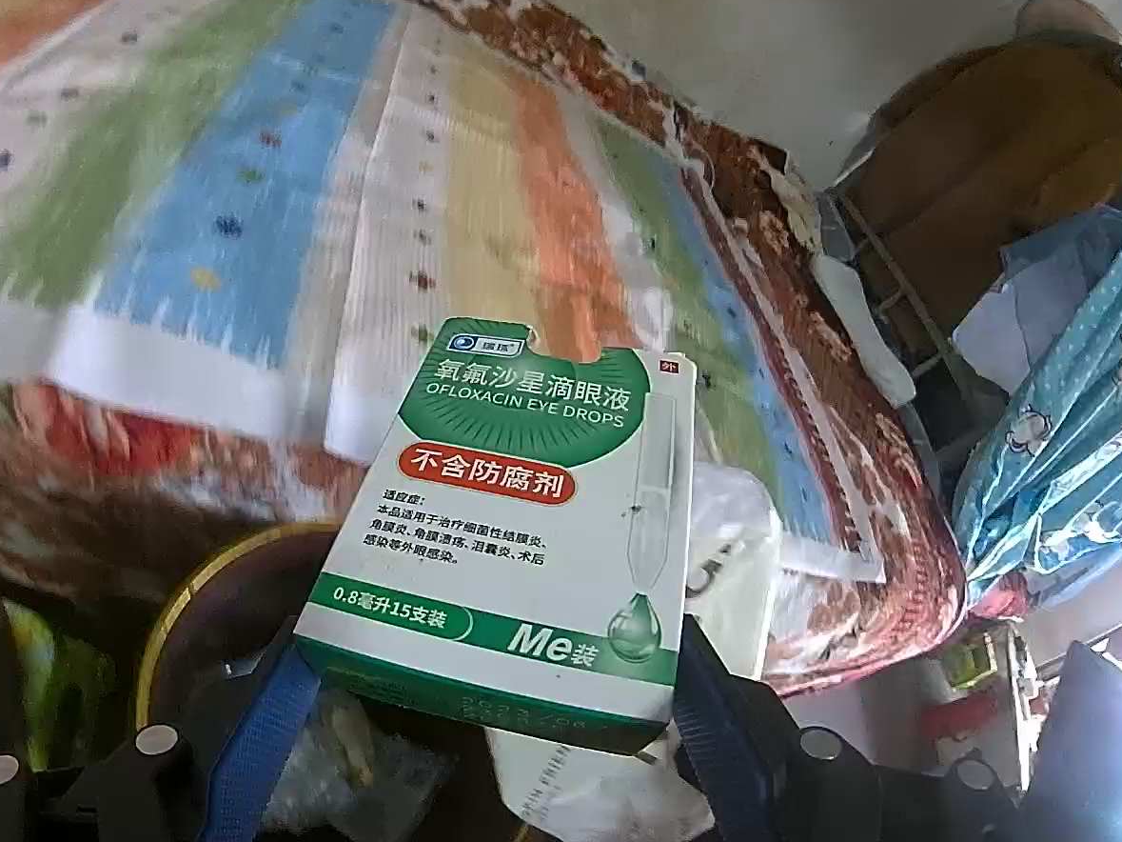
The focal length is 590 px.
the green-and-white eye-drop box measured width	6.9 cm
the gold-rimmed bin z-depth	26.8 cm
camera-to-green-and-white eye-drop box distance	11.4 cm
